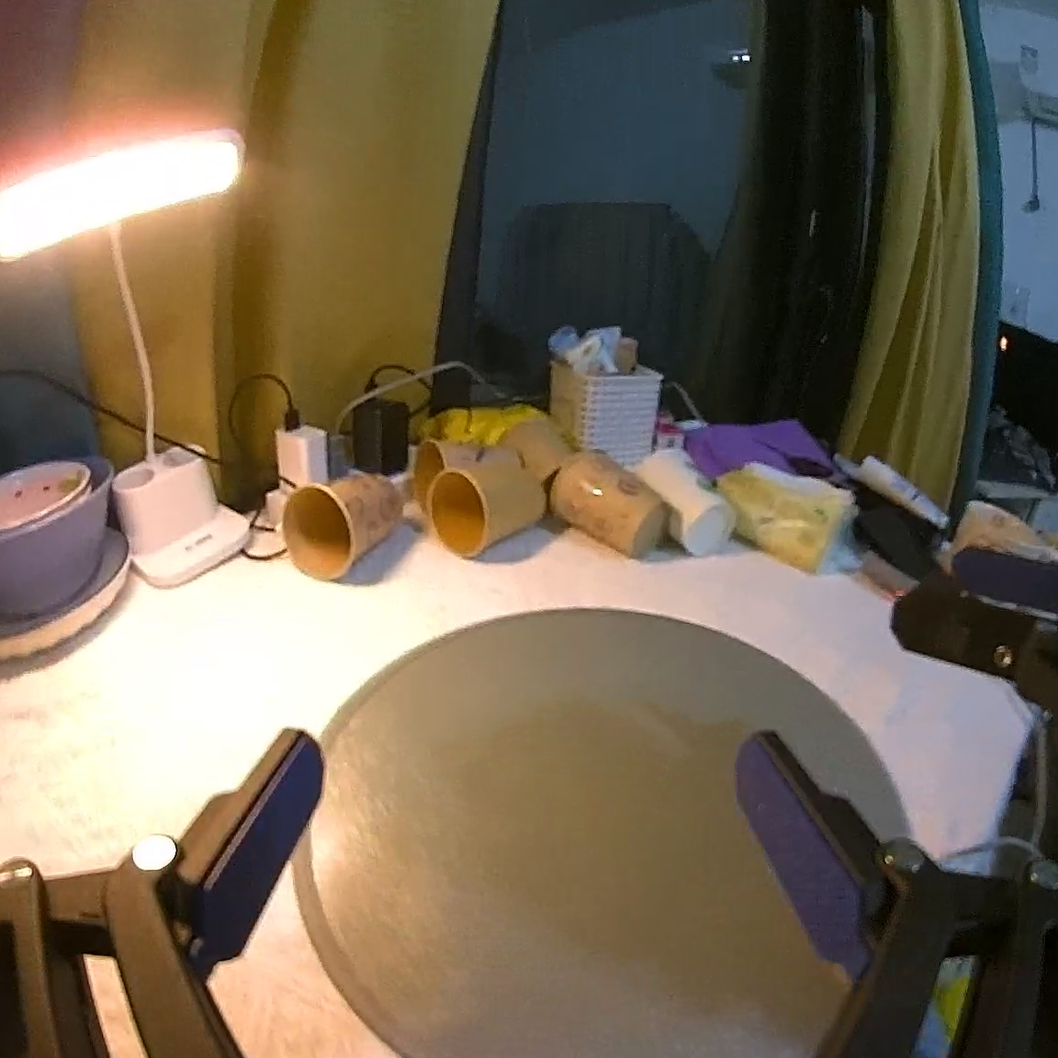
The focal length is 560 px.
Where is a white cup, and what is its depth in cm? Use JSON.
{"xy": [703, 518], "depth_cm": 44.7}
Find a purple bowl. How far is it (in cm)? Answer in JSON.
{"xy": [66, 546], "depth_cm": 28.9}
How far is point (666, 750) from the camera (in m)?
0.282
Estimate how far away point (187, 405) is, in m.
0.389
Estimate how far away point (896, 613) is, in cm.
13.4
